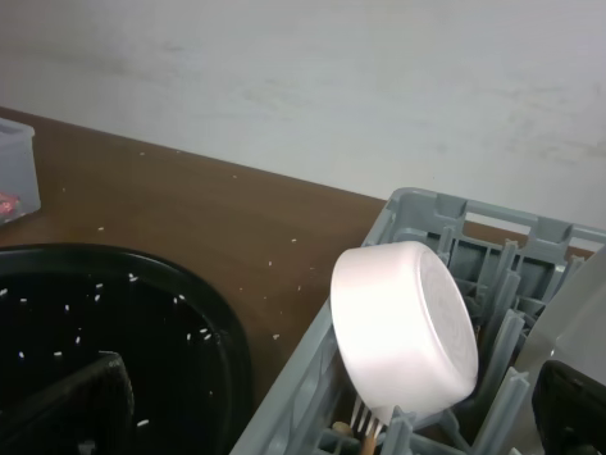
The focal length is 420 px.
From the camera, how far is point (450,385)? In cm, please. Roughly 21.9 centimetres
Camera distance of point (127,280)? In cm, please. Roughly 40.7 centimetres
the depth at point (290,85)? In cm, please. Roughly 63.1 centimetres
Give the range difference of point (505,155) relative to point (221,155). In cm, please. Roughly -19.0 centimetres
